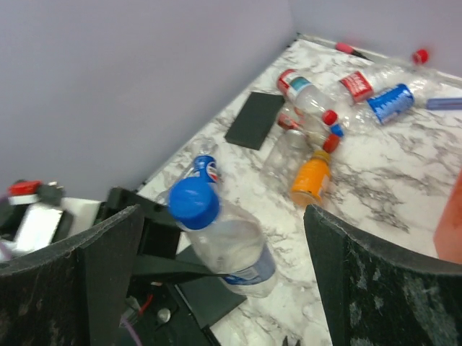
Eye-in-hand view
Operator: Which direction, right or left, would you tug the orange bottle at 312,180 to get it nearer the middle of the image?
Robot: left
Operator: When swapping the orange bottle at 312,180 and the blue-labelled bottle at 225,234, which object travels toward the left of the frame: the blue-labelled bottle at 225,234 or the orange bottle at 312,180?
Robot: the orange bottle
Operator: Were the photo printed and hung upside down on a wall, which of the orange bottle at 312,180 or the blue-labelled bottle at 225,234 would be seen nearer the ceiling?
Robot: the blue-labelled bottle
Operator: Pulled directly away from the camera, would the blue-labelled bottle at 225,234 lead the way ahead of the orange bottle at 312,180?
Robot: no
